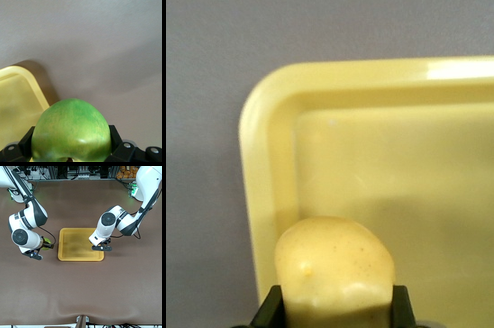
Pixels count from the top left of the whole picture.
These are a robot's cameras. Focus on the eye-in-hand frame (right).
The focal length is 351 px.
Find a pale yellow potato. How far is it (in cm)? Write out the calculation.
Position in the image: (333, 296)
Endpoints: (285, 308), (390, 308)
Apparent size = 390 − 285 = 105 px
Physical size ≈ 4.3 cm
Distance = focal length × physical size ÷ apparent size = 351 × 4.3 ÷ 105 = 14.4 cm
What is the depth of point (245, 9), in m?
0.197
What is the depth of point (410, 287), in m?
0.235
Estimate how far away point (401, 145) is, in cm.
21.4
